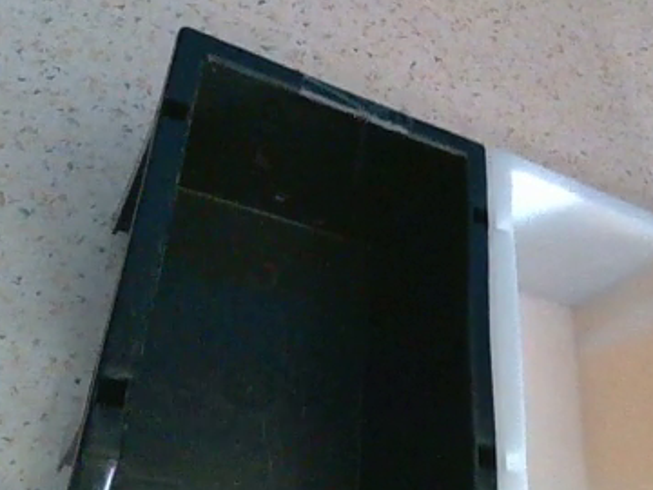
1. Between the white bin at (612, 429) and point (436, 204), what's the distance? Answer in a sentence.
The distance of the white bin at (612, 429) from point (436, 204) is about 0.148 m.
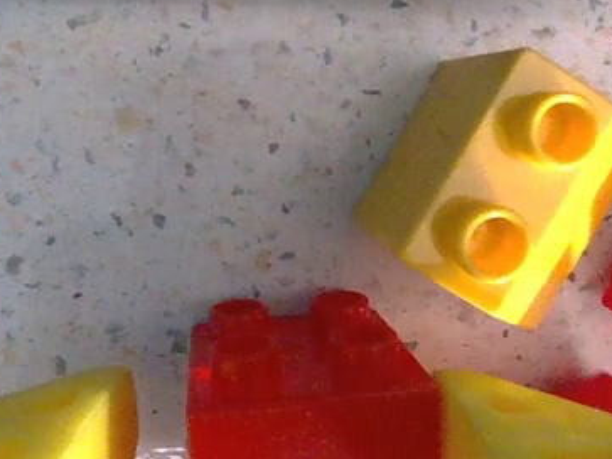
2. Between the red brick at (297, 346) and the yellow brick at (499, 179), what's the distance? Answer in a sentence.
The distance of the red brick at (297, 346) from the yellow brick at (499, 179) is about 0.038 m.
